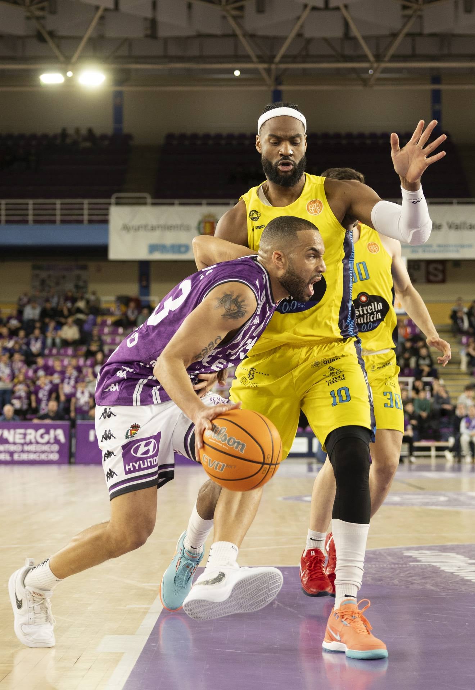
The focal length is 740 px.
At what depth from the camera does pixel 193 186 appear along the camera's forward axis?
25500mm

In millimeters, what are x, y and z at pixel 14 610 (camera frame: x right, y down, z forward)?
(-979, 1167, 3254)

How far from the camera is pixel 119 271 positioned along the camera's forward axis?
26062 mm

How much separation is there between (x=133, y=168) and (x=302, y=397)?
24445 millimetres

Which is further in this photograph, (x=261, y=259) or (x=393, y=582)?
(x=393, y=582)

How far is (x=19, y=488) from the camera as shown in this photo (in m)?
10.0

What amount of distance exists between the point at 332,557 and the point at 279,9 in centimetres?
1887

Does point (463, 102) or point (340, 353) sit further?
point (463, 102)

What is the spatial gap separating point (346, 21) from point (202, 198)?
7054 millimetres

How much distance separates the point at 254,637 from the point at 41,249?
23632 millimetres

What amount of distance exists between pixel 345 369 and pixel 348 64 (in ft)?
65.0

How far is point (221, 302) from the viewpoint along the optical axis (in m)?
2.89

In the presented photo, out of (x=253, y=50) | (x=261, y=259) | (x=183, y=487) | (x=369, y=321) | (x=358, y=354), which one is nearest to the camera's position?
(x=261, y=259)

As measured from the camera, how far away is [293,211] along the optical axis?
12.3 ft

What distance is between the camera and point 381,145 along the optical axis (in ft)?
86.4

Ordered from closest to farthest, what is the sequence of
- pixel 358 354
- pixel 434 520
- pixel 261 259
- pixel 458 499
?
1. pixel 261 259
2. pixel 358 354
3. pixel 434 520
4. pixel 458 499

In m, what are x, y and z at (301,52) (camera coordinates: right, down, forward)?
(1.98, -9.04, 22.81)

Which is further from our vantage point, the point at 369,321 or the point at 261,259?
the point at 369,321

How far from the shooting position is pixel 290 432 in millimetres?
3723

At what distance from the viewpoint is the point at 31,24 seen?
74.4 feet

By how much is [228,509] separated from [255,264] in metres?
1.13

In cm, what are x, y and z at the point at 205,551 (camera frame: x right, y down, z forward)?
(-24, 155, 555)

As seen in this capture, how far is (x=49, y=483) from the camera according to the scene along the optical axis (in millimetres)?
10781
